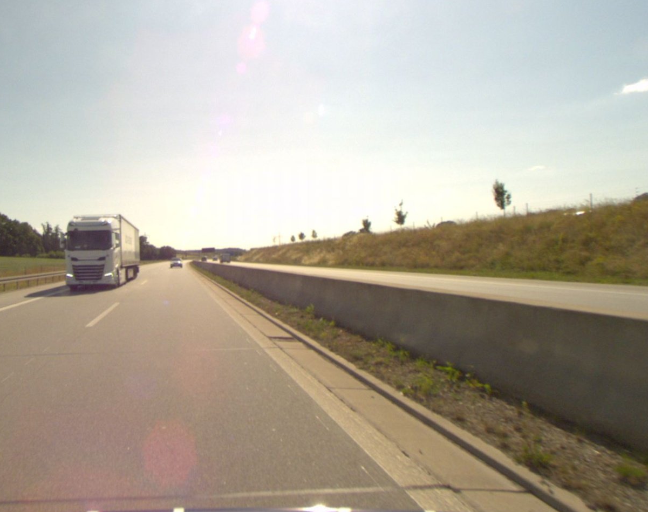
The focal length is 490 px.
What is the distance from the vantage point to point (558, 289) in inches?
742

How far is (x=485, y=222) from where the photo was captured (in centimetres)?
4206

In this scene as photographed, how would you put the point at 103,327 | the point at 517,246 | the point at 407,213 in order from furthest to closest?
the point at 407,213
the point at 517,246
the point at 103,327

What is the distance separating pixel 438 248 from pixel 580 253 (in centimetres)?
1446

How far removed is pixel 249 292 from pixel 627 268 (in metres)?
15.9

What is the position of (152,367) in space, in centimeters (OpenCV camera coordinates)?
(-259, 169, 697)

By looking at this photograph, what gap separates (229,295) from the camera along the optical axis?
20.0 meters

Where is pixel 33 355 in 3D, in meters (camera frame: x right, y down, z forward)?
(-5.06, 1.75, 7.54)

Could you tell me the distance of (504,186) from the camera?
5076 cm

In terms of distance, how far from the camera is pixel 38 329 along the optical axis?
10280mm

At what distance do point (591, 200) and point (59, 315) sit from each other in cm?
3079

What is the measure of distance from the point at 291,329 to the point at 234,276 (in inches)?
653

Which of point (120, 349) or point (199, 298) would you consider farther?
point (199, 298)

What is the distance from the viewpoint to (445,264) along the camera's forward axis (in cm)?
3865

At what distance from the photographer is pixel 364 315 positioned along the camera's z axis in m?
8.95

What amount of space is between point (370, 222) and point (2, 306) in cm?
6730

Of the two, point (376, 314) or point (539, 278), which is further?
point (539, 278)

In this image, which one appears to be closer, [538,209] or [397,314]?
[397,314]

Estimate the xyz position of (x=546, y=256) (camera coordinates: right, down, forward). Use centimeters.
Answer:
(1094, 5, 3072)

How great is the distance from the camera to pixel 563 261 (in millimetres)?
28913

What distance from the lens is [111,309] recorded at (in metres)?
14.4

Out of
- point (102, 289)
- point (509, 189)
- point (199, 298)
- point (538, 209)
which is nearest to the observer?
point (199, 298)

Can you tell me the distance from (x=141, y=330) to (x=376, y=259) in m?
40.6
